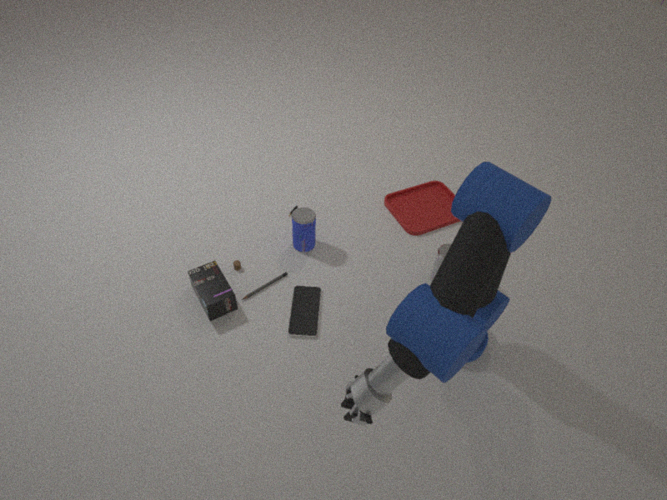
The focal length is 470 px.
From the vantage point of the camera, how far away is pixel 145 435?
0.989 metres

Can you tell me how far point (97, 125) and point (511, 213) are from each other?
62.10 inches

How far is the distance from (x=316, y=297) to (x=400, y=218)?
1.282 feet

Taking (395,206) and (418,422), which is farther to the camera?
(395,206)

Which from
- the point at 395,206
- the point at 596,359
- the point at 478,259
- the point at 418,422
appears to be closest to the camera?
the point at 478,259

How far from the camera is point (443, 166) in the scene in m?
1.660

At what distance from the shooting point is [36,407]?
1019mm

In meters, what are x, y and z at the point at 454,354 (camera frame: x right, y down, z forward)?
(0.174, 0.150, 0.676)

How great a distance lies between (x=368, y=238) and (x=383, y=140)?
1.694ft

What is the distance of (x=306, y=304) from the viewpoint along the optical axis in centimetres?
122.3

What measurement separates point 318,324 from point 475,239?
55.8cm

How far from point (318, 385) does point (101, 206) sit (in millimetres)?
892

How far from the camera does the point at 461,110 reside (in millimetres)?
1916

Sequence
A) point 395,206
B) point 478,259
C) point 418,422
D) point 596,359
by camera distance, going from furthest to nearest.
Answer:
point 395,206 → point 596,359 → point 418,422 → point 478,259

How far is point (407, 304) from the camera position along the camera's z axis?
0.723 meters

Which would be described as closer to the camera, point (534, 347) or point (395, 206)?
point (534, 347)

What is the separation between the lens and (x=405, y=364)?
2.414 ft

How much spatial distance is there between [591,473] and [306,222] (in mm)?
863

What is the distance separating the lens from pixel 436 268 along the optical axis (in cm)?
125.4

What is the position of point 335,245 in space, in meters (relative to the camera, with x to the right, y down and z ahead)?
(0.006, -0.013, 1.380)

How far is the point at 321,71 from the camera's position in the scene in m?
2.086

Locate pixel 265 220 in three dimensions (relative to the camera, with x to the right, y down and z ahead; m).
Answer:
(-0.207, -0.090, 1.437)
